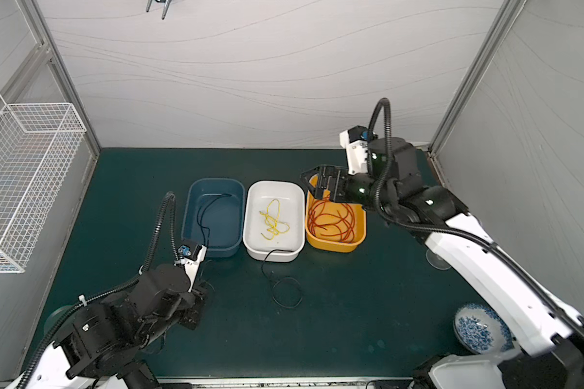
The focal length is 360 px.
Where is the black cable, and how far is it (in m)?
(224, 194), 1.100 m
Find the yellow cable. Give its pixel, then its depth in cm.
(271, 216), 102.3 cm
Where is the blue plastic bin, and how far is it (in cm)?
(225, 198), 109.8 cm
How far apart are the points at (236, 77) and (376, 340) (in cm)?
79.0
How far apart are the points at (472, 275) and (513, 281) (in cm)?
4.5
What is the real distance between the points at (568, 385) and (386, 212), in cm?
27.8
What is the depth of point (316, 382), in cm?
78.2
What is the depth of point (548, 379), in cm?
40.7
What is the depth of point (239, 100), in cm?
111.9
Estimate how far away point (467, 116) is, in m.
1.12
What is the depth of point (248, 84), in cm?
107.8
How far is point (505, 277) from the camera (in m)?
0.46
